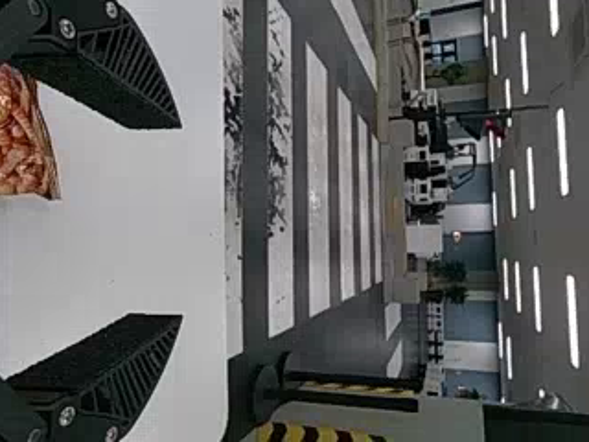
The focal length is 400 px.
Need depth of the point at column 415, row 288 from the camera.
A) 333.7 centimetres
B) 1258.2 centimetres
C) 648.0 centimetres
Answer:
C) 648.0 centimetres
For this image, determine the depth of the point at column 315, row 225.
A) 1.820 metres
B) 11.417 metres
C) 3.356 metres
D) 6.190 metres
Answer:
C) 3.356 metres
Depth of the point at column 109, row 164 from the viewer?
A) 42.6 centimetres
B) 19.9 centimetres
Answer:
A) 42.6 centimetres
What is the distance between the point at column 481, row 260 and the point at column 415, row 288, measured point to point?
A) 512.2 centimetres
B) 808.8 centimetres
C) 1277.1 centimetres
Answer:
B) 808.8 centimetres
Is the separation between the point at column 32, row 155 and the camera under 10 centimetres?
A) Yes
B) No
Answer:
B) No
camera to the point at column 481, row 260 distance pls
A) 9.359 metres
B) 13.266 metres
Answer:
B) 13.266 metres
